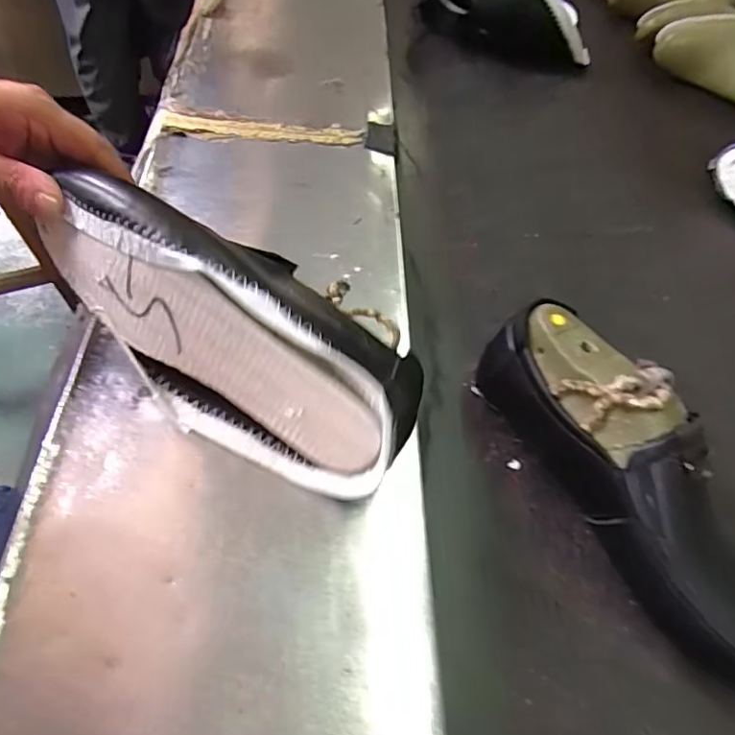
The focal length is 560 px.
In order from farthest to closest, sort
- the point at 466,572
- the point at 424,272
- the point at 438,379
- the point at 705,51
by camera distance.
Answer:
the point at 705,51
the point at 424,272
the point at 438,379
the point at 466,572

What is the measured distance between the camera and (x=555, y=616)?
357 mm

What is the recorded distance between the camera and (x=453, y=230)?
534mm

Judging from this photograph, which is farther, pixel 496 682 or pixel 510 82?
pixel 510 82

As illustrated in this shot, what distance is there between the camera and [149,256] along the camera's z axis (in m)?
0.28

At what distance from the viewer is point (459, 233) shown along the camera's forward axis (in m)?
0.53

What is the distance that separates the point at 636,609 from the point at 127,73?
1.51 m

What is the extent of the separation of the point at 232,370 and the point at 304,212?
0.729 ft

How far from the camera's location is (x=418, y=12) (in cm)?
71.8

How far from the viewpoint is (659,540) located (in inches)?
13.26

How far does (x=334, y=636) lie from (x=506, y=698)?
11.3 cm

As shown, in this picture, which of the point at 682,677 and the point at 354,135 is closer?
the point at 682,677

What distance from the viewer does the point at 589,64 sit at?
0.75 m

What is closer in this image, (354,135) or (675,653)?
(675,653)

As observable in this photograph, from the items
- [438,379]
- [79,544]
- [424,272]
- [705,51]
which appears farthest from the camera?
[705,51]

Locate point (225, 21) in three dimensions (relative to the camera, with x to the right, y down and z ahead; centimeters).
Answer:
(-16.7, -40.2, 62.5)

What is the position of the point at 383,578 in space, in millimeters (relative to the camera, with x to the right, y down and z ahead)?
(7, 113, 306)

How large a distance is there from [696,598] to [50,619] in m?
0.34

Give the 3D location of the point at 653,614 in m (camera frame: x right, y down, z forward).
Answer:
(0.172, 0.151, 0.366)

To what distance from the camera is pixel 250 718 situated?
26.0 centimetres

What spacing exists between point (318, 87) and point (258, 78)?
64 mm

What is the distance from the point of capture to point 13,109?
0.28 metres

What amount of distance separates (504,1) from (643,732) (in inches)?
28.72
